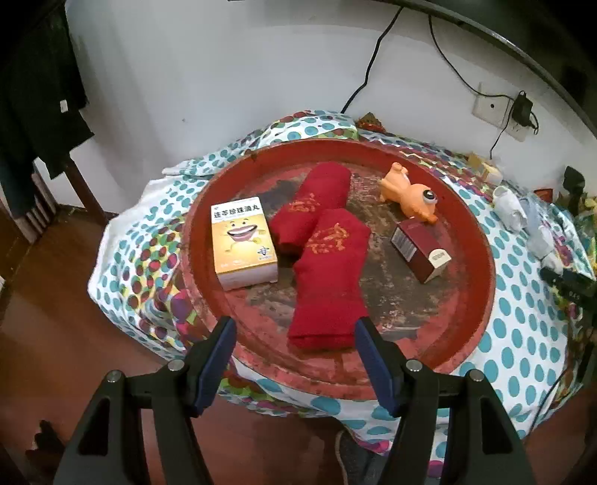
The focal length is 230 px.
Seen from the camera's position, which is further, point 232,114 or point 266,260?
point 232,114

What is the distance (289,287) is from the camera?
198 millimetres

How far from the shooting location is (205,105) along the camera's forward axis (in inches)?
18.63

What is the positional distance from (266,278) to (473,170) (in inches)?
19.12

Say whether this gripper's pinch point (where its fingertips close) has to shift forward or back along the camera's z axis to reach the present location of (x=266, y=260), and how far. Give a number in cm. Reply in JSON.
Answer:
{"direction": "forward", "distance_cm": 4.9}

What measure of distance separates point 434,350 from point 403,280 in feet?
0.246

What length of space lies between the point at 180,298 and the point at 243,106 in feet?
1.614

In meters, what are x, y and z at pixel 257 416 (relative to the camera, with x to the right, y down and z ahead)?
(-0.126, 0.537, 0.632)

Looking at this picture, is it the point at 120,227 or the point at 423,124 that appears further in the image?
the point at 120,227

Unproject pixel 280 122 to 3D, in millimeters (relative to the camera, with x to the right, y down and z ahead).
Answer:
(-28, -262, 391)

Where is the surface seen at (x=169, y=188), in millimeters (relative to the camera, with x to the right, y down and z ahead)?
(-337, -185, 533)

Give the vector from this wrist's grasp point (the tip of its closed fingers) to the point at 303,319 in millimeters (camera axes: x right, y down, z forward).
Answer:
(6, 4, 9)

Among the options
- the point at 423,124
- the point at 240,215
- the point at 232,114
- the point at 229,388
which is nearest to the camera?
the point at 240,215

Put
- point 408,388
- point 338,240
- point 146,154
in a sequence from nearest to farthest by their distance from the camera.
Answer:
point 408,388
point 338,240
point 146,154

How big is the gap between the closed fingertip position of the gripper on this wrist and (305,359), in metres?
0.052

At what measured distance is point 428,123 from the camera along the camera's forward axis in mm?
373

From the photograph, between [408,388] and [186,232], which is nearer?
[408,388]

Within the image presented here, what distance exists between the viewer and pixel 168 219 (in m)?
0.418

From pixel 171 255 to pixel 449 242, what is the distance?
406mm

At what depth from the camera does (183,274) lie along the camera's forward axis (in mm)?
163

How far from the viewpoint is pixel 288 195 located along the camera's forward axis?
0.901 ft

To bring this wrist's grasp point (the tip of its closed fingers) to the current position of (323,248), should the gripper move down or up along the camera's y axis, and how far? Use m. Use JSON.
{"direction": "up", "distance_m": 0.041}

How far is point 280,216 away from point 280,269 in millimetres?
48

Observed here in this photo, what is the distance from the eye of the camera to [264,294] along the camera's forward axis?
194mm

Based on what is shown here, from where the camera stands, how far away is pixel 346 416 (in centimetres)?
14.0

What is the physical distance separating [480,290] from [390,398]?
18.1 centimetres

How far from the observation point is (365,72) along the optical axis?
1.097ft
